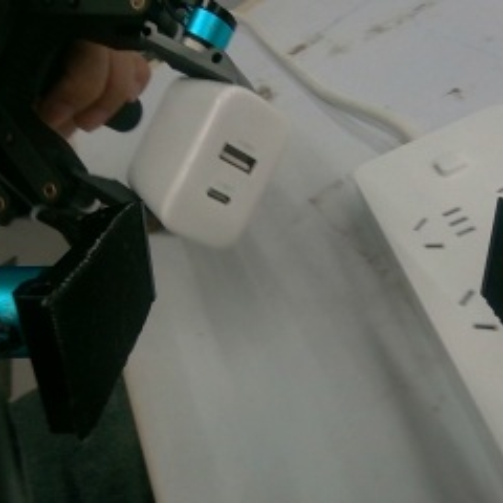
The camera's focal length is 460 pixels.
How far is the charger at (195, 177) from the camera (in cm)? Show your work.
Physical size ≈ 4.5 cm
Opposite edges: (169, 230), (240, 89)
Size in the image = √((240 − 169)² + (230 − 89)²) = 158 px
Distance = focal length × physical size / size in the image = 460 × 4.5 / 158 = 13.1 cm
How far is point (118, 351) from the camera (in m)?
0.09
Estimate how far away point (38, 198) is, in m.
0.16
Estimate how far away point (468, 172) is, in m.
0.21
